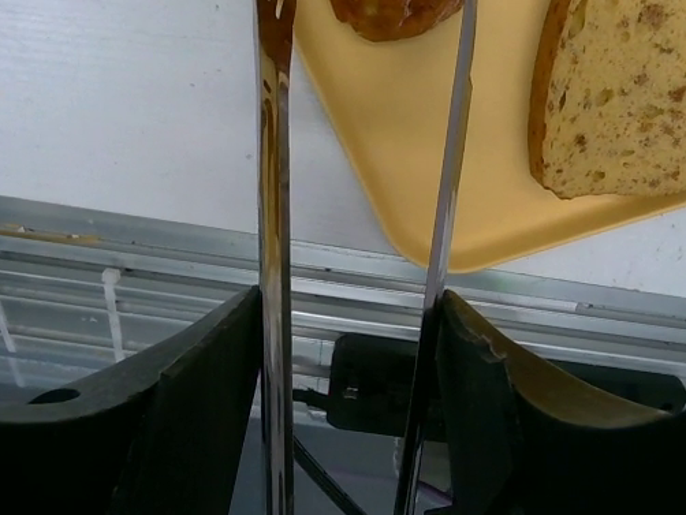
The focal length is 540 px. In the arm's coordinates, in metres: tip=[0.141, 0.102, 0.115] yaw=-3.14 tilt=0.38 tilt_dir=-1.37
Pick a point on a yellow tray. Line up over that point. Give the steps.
Yellow tray: at (386, 92)
Going straight down, the gripper lands at: (376, 166)
Offset right in the image: about 0.003 m
Offset up in the image: about 0.033 m
Image right, in the arm's axes = (cos(yaw), sin(yaw)) = (cos(-3.14), sin(-3.14)) = (-1.000, -0.002)
Image up, in the arm's axes = (-sin(yaw), cos(yaw)) = (0.002, -1.000)
Move = offset right * image right + offset up * image up = 0.003 * (-1.000, -0.002) + 0.033 * (0.002, -1.000) = (-0.003, -0.033) m
Target = tip + move = (0.141, 0.102) + (-0.003, -0.033) = (0.138, 0.069) m
Length of the move = sqrt((-0.003)^2 + (-0.033)^2) = 0.033 m
Lined up before the move (within 0.02 m)? 0.033 >= 0.02, so no
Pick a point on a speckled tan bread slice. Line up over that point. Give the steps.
Speckled tan bread slice: at (670, 33)
Going straight down, the gripper lands at: (376, 166)
Offset right in the image: about 0.101 m
Offset up in the image: about 0.062 m
Image right, in the arm's axes = (cos(yaw), sin(yaw)) = (cos(-3.14), sin(-3.14)) = (-1.000, -0.002)
Image up, in the arm's axes = (-sin(yaw), cos(yaw)) = (0.002, -1.000)
Move = offset right * image right + offset up * image up = 0.101 * (-1.000, -0.002) + 0.062 * (0.002, -1.000) = (-0.101, -0.062) m
Target = tip + move = (0.141, 0.102) + (-0.101, -0.062) = (0.040, 0.040) m
Length of the move = sqrt((-0.101)^2 + (-0.062)^2) = 0.119 m
Lined up before the move (within 0.02 m)? 0.119 >= 0.02, so no
